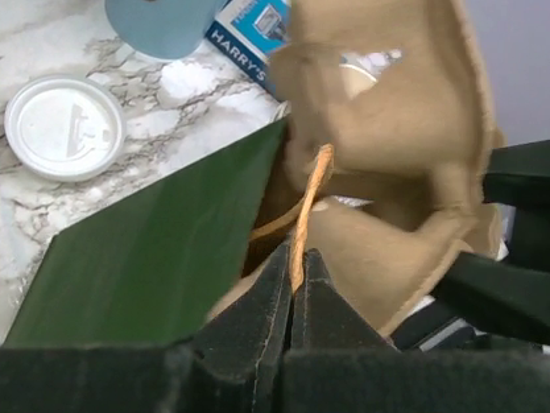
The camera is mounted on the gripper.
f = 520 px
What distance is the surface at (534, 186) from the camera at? 16.7 centimetres.
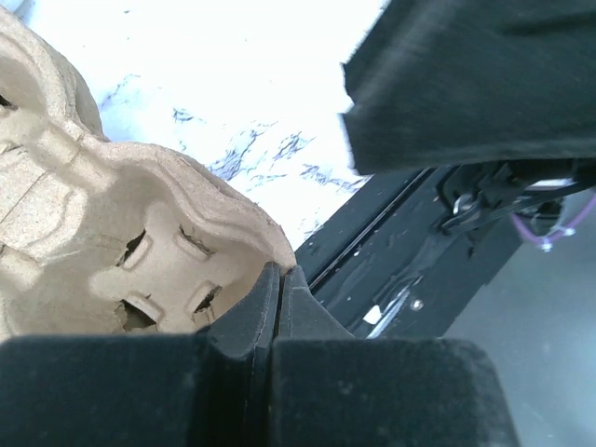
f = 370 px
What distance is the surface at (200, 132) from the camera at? 24.4 centimetres.
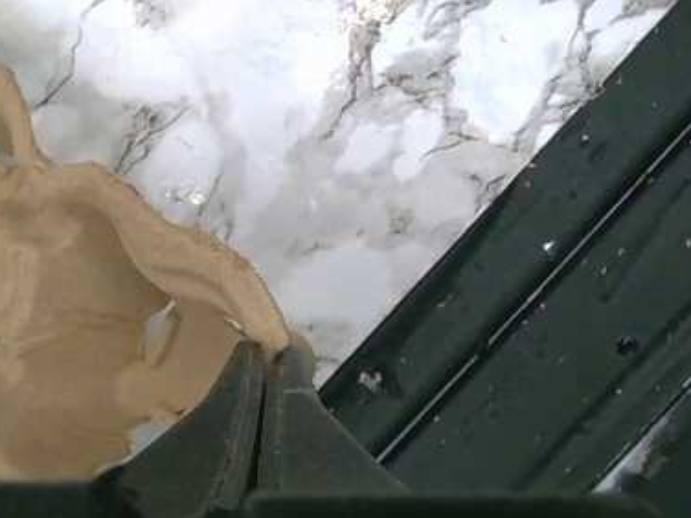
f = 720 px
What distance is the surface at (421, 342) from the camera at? 26.8 centimetres.
